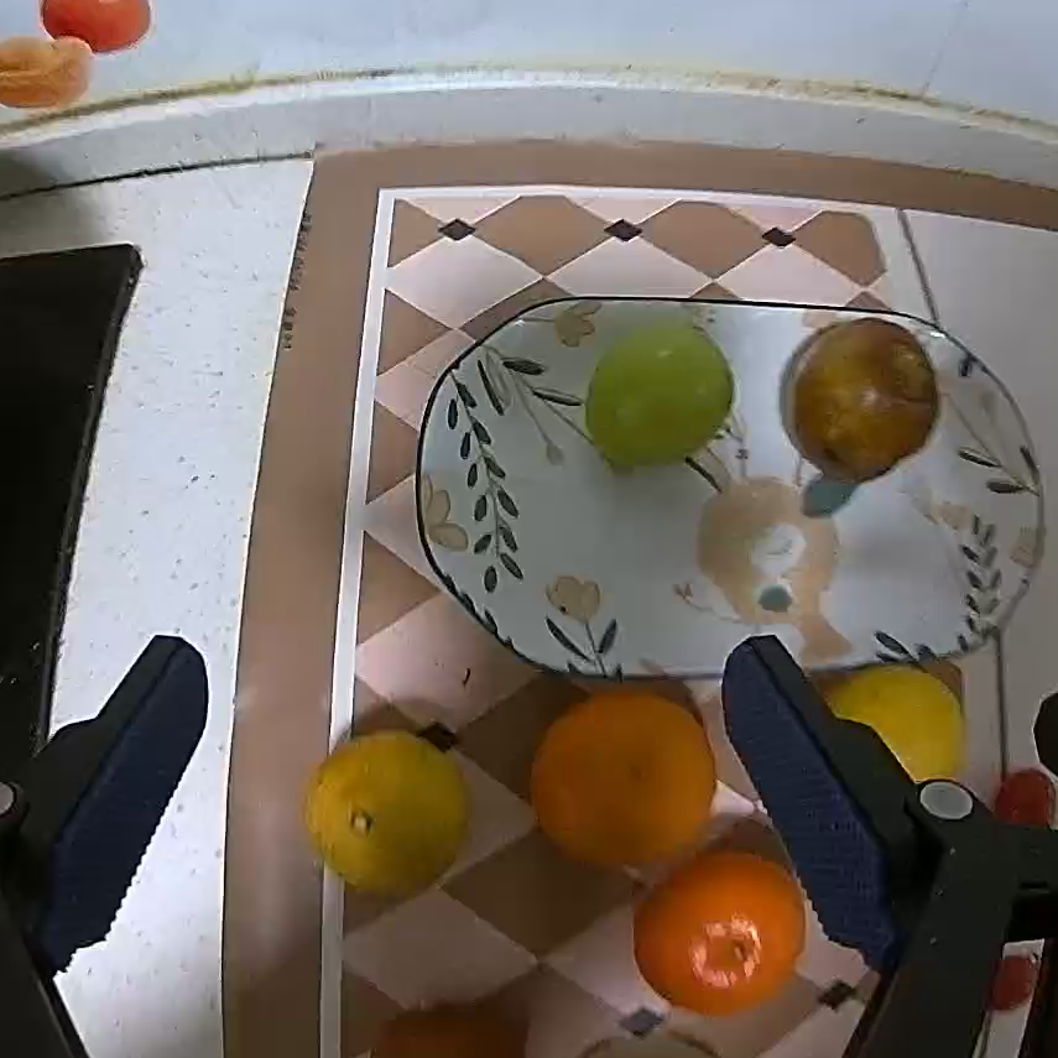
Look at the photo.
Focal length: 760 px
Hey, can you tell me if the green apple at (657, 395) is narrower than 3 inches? yes
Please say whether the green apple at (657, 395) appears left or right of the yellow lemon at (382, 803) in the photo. right
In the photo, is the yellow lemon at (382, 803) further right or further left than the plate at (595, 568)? left
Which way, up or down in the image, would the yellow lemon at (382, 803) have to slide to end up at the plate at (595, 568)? up
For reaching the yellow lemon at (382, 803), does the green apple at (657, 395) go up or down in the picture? down
